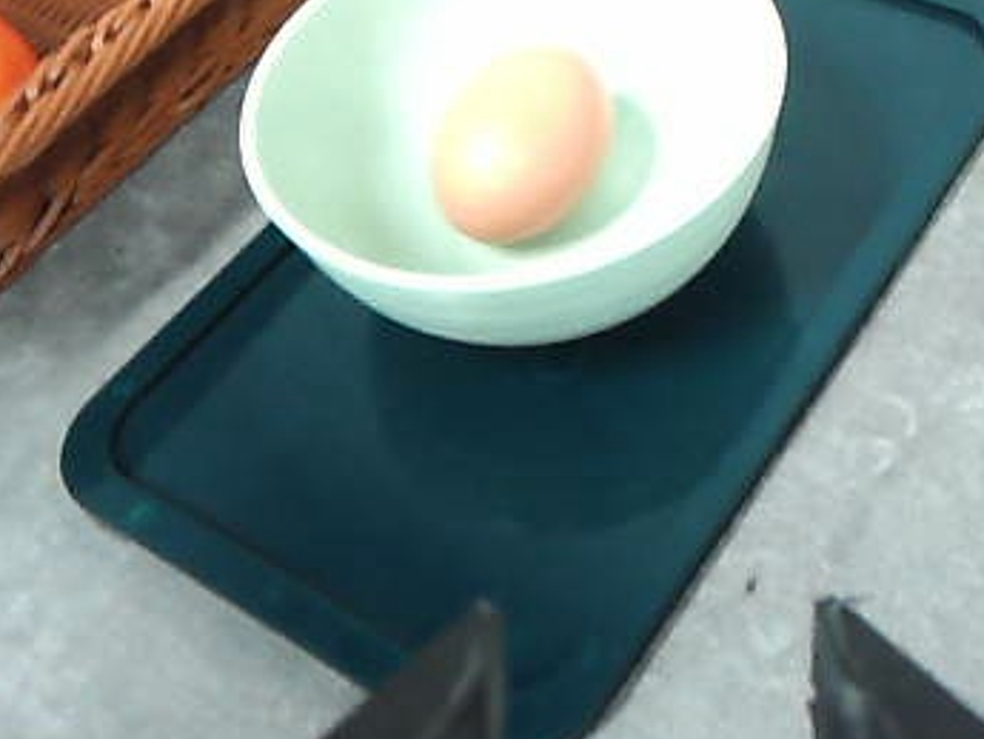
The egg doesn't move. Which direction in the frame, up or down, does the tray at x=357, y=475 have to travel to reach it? up
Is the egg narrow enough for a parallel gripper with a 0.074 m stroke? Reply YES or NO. YES
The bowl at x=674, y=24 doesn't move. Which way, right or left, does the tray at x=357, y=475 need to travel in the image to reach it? right
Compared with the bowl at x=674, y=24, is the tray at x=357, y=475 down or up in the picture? down
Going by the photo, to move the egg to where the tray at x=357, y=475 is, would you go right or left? left
